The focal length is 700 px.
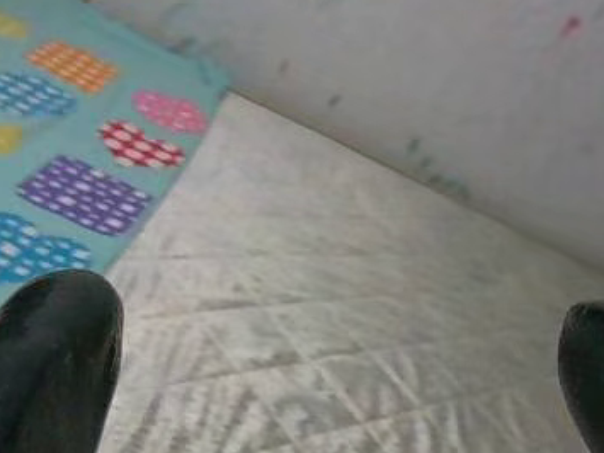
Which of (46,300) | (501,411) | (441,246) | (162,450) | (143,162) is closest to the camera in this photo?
(46,300)

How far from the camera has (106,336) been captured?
0.290ft

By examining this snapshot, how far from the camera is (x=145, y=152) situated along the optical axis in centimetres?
93.8

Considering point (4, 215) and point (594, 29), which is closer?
point (4, 215)

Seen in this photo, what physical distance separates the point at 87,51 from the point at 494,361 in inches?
30.33

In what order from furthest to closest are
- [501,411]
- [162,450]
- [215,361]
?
[501,411]
[215,361]
[162,450]

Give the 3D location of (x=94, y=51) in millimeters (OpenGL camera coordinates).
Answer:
(-329, 275, -1114)

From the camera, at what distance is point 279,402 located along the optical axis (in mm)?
644

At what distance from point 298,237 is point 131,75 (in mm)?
406

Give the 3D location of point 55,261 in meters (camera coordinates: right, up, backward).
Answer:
(-0.240, -0.035, -0.670)

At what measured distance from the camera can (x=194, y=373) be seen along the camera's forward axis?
62.6 cm

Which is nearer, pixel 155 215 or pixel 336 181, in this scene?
pixel 155 215

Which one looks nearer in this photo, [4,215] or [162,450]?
[162,450]

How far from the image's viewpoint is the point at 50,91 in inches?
37.37

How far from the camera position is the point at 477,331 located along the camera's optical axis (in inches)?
36.81

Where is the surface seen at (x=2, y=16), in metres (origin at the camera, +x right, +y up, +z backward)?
(-0.455, 0.318, -1.070)

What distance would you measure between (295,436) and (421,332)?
0.30m

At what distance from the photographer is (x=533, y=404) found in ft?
2.76

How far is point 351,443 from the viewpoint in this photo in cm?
63.8

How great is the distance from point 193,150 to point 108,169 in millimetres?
177

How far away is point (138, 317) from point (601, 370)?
606 millimetres

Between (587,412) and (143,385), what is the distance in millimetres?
536

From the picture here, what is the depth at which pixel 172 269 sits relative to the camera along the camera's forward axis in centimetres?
74.7
